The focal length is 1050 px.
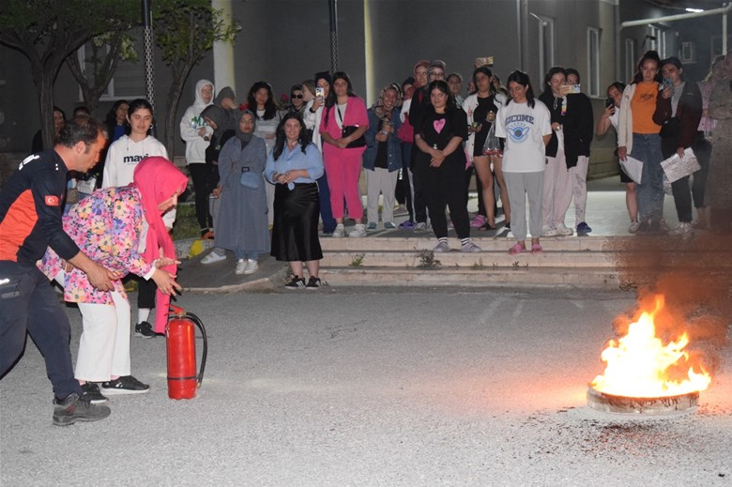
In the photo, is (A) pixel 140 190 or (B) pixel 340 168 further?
(B) pixel 340 168

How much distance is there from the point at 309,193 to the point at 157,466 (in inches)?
247

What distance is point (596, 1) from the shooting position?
26625mm

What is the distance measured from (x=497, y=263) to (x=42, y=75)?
9.89 m

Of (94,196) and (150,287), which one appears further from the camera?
(150,287)

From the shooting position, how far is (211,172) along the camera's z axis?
13641 mm

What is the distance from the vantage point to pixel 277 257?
38.9 ft

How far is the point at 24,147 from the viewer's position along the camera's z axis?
23.2 metres

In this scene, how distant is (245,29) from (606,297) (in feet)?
42.3

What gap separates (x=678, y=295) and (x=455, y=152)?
3.28m

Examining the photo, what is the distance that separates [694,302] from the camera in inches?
394

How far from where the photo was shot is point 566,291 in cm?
1127

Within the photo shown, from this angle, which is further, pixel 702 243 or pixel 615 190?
pixel 615 190

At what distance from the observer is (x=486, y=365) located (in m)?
7.88

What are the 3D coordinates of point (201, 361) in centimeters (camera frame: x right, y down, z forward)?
(-121, 87, 775)

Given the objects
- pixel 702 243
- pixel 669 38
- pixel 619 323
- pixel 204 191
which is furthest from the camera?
pixel 669 38

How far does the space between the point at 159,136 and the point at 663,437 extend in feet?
54.8

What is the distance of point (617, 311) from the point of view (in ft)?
32.7

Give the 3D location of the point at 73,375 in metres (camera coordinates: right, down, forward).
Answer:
(-1.85, 0.84, 6.66)

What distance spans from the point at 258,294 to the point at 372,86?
36.0 ft

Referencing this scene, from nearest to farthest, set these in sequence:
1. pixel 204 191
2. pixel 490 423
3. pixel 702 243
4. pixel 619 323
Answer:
pixel 490 423 → pixel 619 323 → pixel 702 243 → pixel 204 191

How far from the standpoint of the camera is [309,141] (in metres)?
11.7

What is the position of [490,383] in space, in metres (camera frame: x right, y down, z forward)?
(0.86, 0.97, 7.32)
